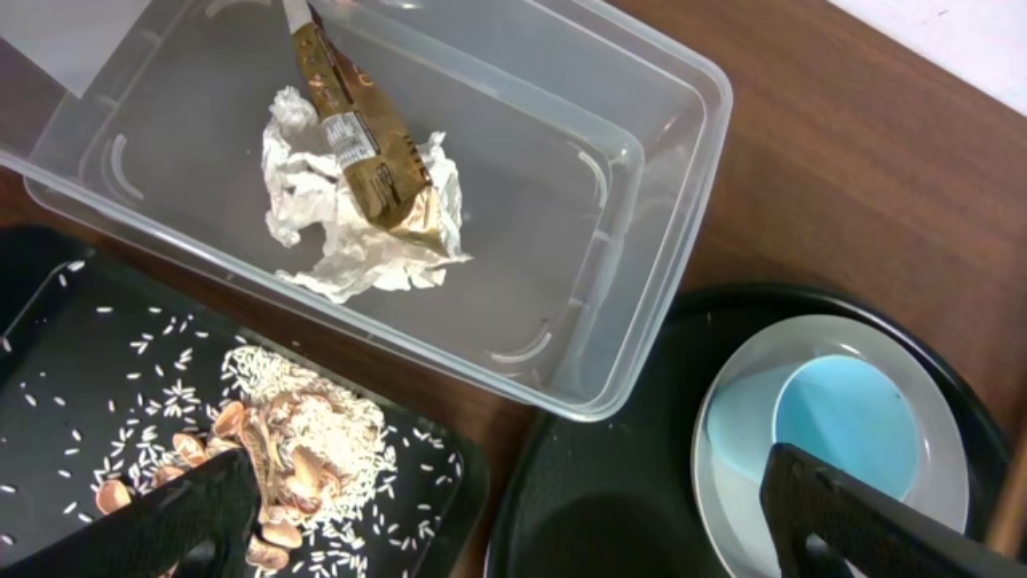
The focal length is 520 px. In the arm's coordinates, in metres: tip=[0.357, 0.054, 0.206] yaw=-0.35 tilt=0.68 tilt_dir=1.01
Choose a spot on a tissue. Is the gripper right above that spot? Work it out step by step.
Tissue: at (345, 241)
Going straight down, the gripper lands at: (450, 423)
Error right in the image: about -0.059 m
Error up in the image: about 0.091 m
Image right, in the arm's axes = (cos(yaw), sin(yaw)) = (cos(-0.35), sin(-0.35)) = (0.939, -0.343)
Image up, in the arm's axes = (-sin(yaw), cos(yaw)) = (0.343, 0.939)
Move = error right * image right + error up * image up = -0.059 * (0.939, -0.343) + 0.091 * (0.343, 0.939) = (-0.024, 0.106) m
Goal = tip + move = (0.357, 0.054) + (-0.024, 0.106) = (0.333, 0.160) m
Length of the move = sqrt((-0.024)^2 + 0.106^2) = 0.109 m
Lined up (within 0.02 m)? 0.109 >= 0.02, so no
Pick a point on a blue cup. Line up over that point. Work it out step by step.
Blue cup: at (843, 426)
Going straight down, the gripper lands at: (450, 423)
Error right in the image: about 0.209 m
Error up in the image: about 0.001 m
Image right, in the arm's axes = (cos(yaw), sin(yaw)) = (cos(-0.35), sin(-0.35)) = (0.939, -0.343)
Image up, in the arm's axes = (-sin(yaw), cos(yaw)) = (0.343, 0.939)
Move = error right * image right + error up * image up = 0.209 * (0.939, -0.343) + 0.001 * (0.343, 0.939) = (0.197, -0.071) m
Goal = tip + move = (0.357, 0.054) + (0.197, -0.071) = (0.554, -0.017) m
Length of the move = sqrt(0.197^2 + (-0.071)^2) = 0.209 m
Lined up before the move (within 0.02 m)? 0.209 >= 0.02, so no
